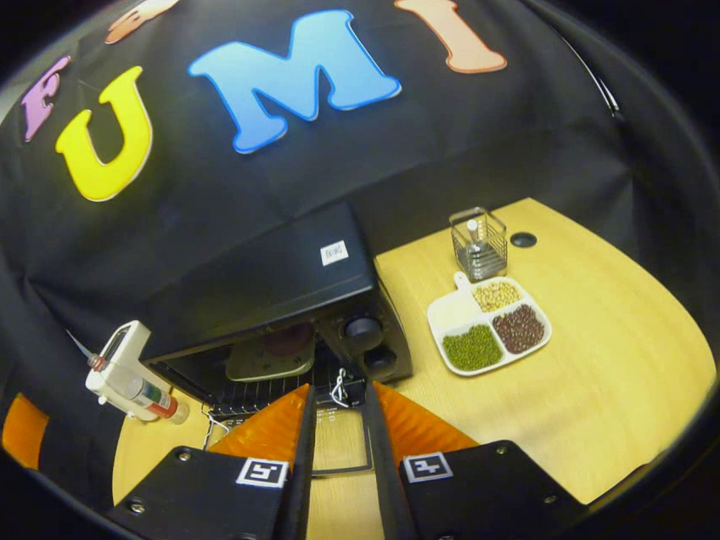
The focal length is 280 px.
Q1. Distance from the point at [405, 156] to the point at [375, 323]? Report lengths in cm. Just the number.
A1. 36

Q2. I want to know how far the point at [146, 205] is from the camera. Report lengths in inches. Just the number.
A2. 16

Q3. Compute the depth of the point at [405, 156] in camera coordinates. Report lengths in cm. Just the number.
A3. 45

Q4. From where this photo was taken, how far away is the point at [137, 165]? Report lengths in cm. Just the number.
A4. 36

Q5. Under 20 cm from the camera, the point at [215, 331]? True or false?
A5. false

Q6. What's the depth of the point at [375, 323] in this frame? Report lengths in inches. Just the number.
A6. 10

